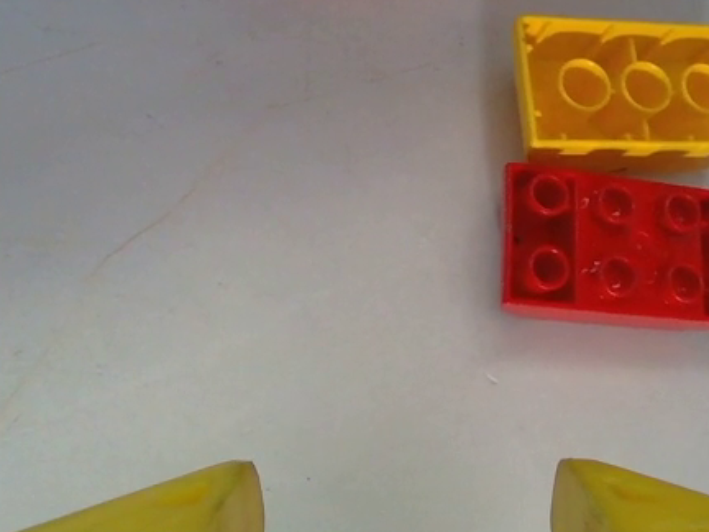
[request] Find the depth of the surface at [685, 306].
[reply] That's 5.4 in.
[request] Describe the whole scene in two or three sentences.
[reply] A yellow toy brick and a red toy brick lie close together on a pale, lightly marked surface, both partly cut off by the right edge of the photo. The yellow one is turned over so its hollow underside shows. Two yellow gripper fingertips reach in from the bottom corners, with empty surface between them.
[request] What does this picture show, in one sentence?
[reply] It shows a yellow and a red toy brick on a pale surface, seen from above with a gripper's two yellow fingertips at the bottom.
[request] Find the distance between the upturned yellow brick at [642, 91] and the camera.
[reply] 5.8 in, roughly.
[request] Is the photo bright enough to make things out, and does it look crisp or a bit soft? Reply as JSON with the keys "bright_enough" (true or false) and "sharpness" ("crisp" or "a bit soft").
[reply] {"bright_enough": true, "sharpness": "a bit soft"}
